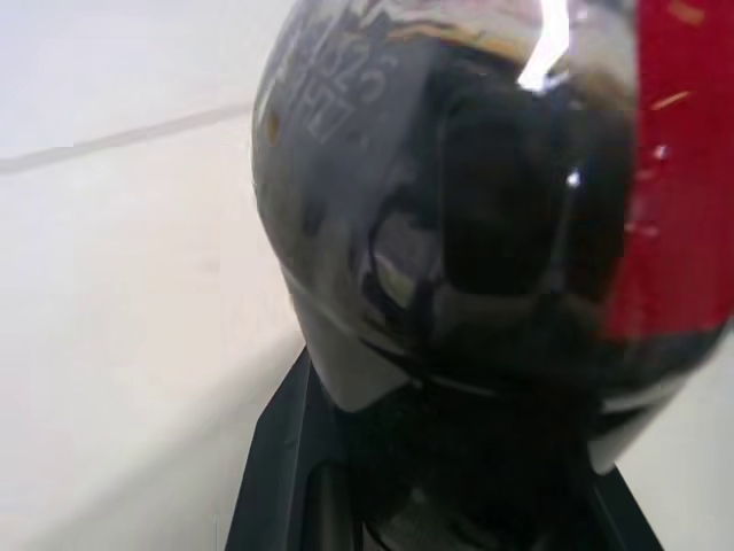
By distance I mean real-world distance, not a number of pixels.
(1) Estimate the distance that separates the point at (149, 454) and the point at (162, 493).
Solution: 11 mm.
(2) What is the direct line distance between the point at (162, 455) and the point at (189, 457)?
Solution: 7 mm.
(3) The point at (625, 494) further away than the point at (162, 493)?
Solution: No.
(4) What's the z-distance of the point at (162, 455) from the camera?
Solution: 116 mm.
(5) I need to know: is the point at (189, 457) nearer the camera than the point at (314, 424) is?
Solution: No.
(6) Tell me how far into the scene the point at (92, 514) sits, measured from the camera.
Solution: 106 mm.
